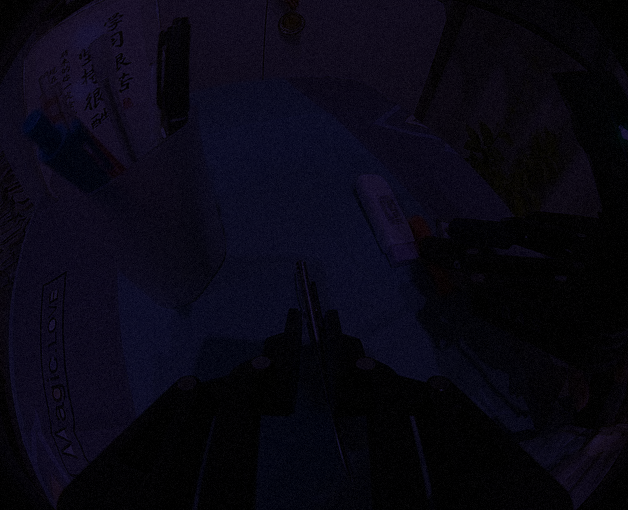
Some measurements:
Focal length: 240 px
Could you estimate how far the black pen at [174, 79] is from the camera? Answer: 64 mm, roughly.
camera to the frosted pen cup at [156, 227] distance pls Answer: Looks like 77 mm.
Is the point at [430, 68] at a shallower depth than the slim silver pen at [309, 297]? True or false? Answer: False.
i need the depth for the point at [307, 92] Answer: I'd say 312 mm.
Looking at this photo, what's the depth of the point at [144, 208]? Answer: Around 67 mm.
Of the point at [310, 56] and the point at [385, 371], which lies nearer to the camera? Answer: The nearer one is the point at [385, 371].
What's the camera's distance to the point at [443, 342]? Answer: Its depth is about 132 mm.
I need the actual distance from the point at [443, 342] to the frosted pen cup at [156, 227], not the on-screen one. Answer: ~167 mm
